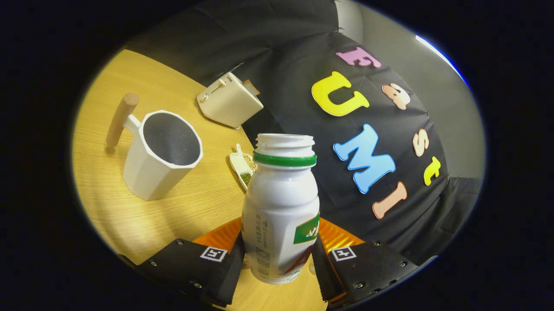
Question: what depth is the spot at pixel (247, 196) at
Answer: 3.5 inches

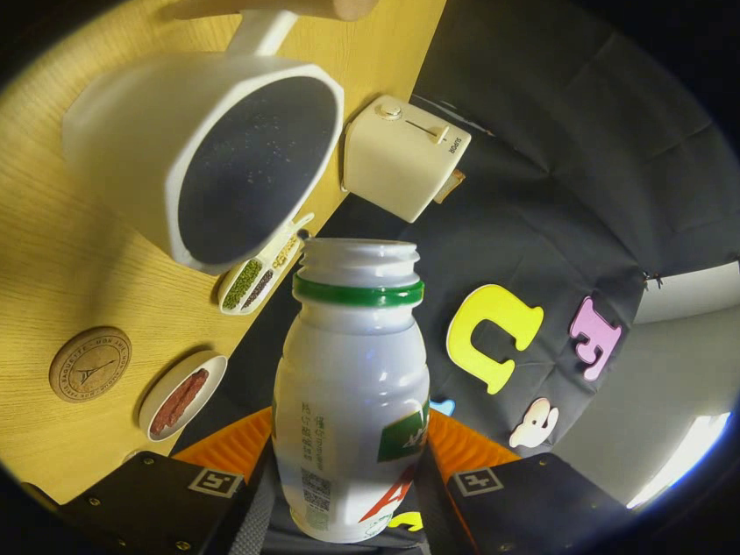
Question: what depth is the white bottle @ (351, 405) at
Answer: 3.0 inches

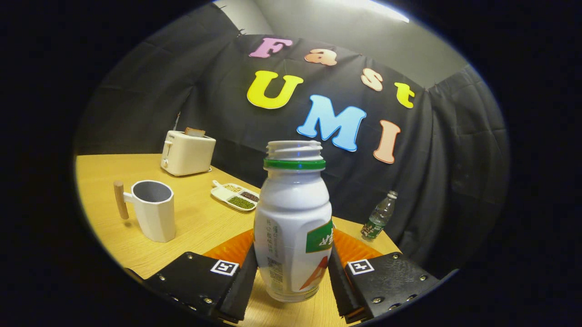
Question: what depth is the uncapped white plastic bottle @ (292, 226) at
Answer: 3.0 inches

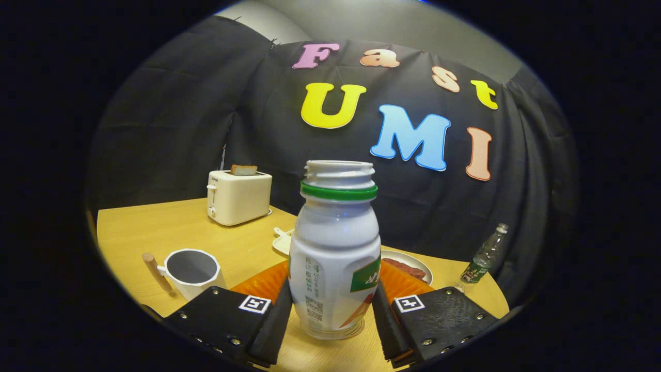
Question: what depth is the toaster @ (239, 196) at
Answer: 18.2 inches

